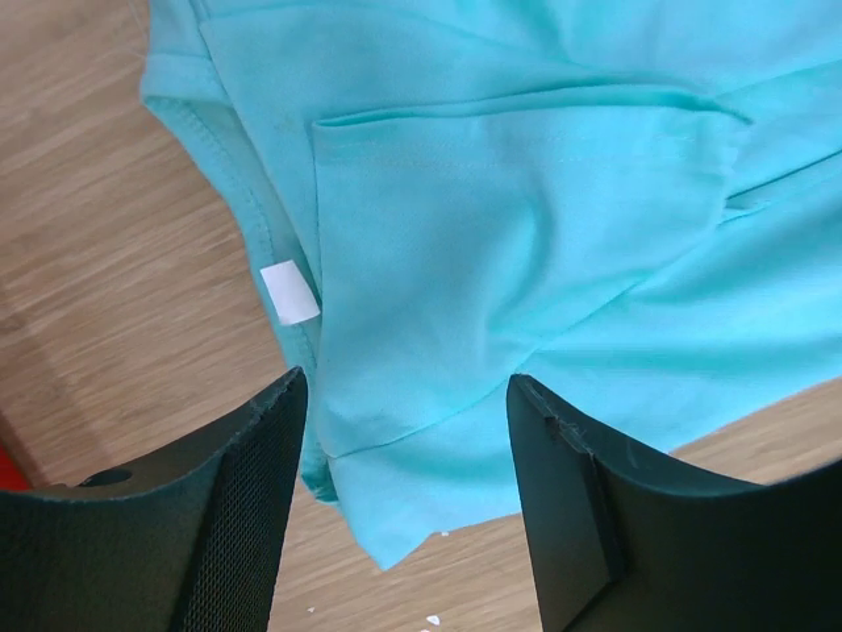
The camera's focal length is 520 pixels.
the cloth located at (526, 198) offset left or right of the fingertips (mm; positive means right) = 43
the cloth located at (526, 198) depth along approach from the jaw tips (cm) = 7.4
